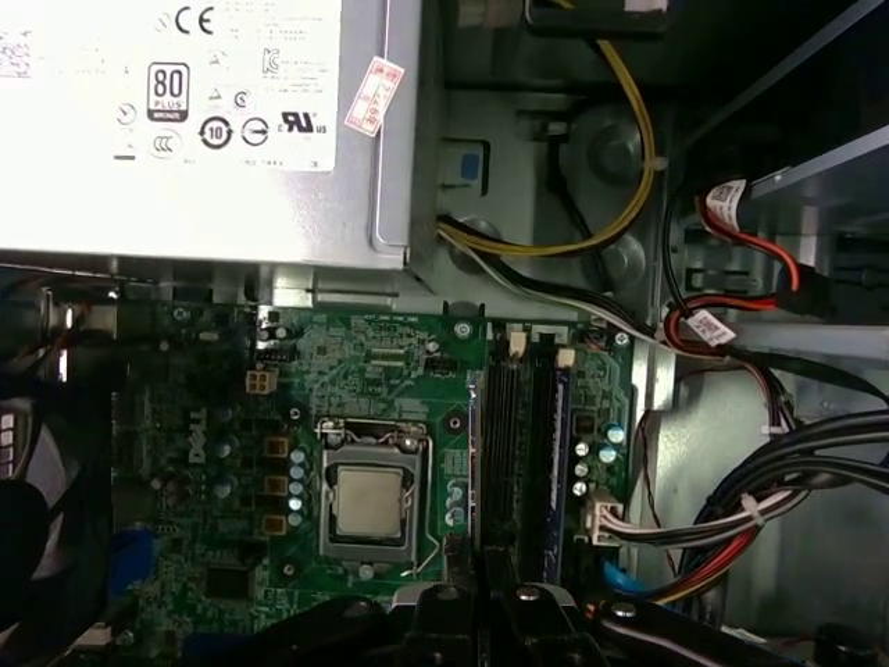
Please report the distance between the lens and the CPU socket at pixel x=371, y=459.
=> About 25.2 cm.
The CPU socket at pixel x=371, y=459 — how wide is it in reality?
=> Approximately 4.5 cm.
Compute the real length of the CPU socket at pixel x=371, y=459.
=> Around 6.5 cm, longest side.
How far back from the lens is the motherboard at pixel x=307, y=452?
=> Close to 25.7 cm.
